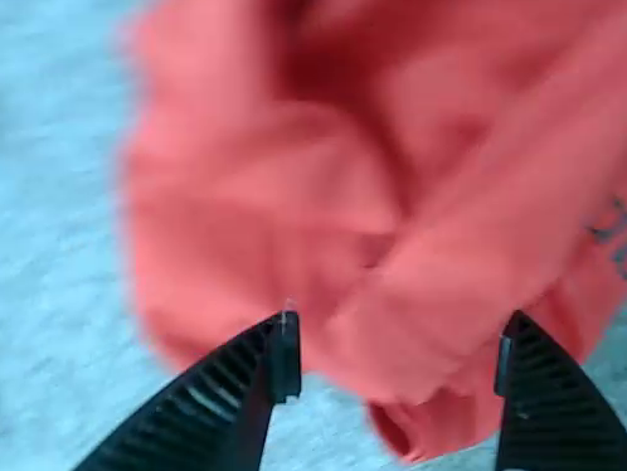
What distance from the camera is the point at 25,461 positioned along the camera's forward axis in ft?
0.693

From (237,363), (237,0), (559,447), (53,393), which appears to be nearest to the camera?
(559,447)

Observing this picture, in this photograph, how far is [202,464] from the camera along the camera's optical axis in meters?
0.087

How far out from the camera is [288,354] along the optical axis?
0.395 feet

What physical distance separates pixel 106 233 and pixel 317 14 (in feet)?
0.307

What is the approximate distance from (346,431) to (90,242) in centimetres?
10.5

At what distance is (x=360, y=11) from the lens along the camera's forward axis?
15.2 cm

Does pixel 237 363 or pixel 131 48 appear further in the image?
pixel 131 48

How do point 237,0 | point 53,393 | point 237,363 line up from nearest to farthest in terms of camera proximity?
point 237,363, point 237,0, point 53,393

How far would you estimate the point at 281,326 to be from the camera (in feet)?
0.410

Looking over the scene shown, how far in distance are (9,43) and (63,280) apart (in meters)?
0.073

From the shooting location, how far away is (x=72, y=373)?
7.82 inches

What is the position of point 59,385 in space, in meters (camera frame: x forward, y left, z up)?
(0.201, 0.087, -0.052)

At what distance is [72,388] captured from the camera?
0.200m

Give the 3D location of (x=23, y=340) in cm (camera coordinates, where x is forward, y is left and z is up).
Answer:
(19.7, 9.8, -3.5)

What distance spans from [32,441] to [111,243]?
0.083 meters

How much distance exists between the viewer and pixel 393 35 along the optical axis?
151 millimetres

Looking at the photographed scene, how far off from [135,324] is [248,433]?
102 millimetres

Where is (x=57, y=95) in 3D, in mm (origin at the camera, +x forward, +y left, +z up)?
(172, 76, 42)

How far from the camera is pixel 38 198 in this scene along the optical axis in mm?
181

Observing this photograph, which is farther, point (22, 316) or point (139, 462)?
point (22, 316)

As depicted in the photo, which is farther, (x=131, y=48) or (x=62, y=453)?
(x=62, y=453)

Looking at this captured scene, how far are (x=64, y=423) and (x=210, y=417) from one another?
0.134m
